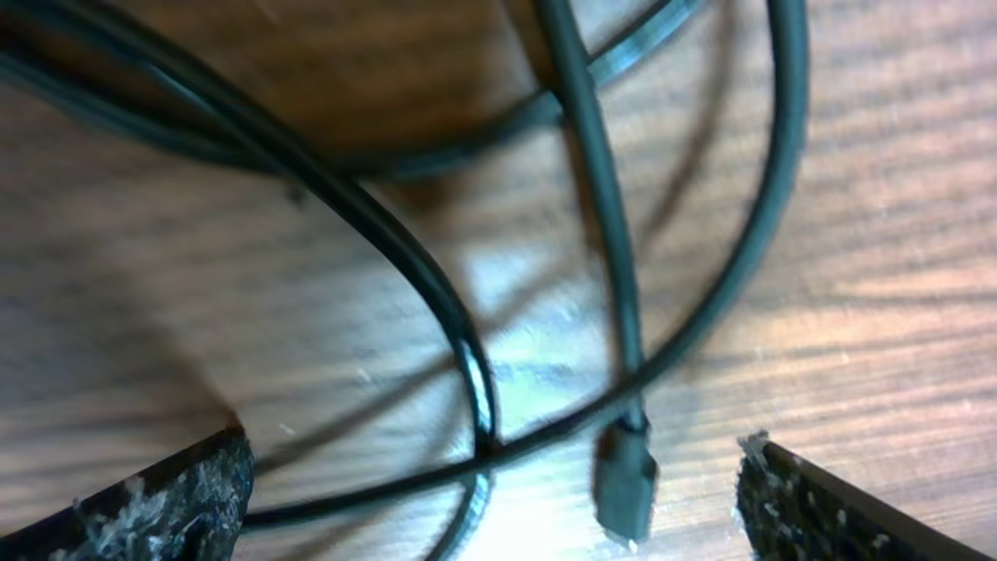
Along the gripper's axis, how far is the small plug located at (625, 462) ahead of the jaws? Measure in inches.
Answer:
Around 0.5 in
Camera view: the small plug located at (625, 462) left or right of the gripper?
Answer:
Right
